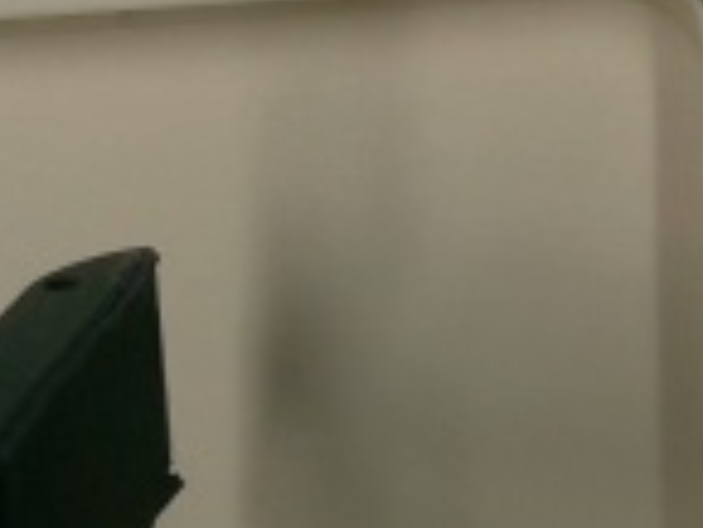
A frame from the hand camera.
- Give the depth of the beige phone case at (414, 317) relative to the camera. Answer in centimeters. Answer in a sentence.
- The beige phone case at (414, 317) sits about 11.6 centimetres away.
- Next, the distance between point (370, 60) and the beige phone case at (414, 317). Answer in centimeters. Tell me briefly.
- Around 2.9 centimetres.
- What's the as-the-crow-flies distance from point (516, 448) to point (438, 452), in centimeters? Tell me briefly.
- Around 0.9 centimetres, point to point.
- From the camera, how far is point (535, 506), in centimeters? Answer in a sentence.
- The camera is 11.2 centimetres from point (535, 506).
